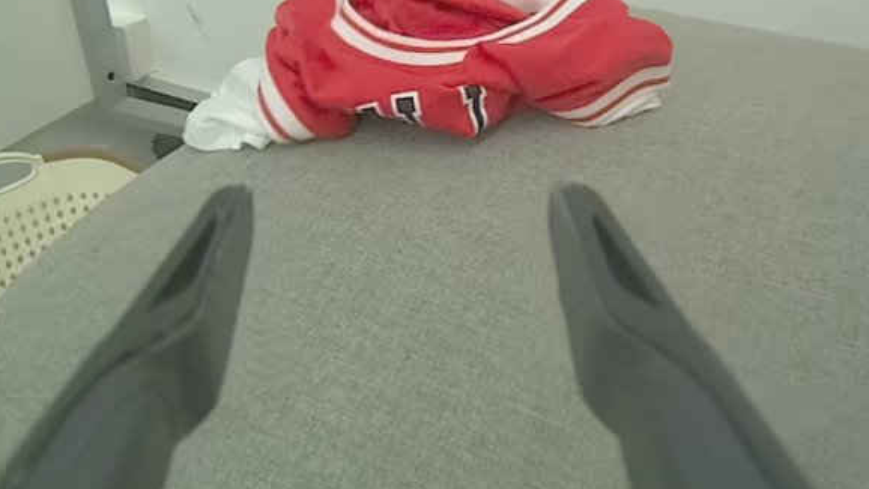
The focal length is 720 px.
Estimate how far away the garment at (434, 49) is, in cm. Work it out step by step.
Real size ~ 20.7 cm
Opposite edges: (263, 58), (668, 39)
Size in the image = sqrt((668 - 263)**2 + (58 - 39)**2) = 405 px
Depth = focal length * real size / size in the image = 720 * 20.7 / 405 = 36.8 cm
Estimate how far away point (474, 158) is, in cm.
35.7
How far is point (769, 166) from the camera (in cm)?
33.9
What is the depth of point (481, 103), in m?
0.35
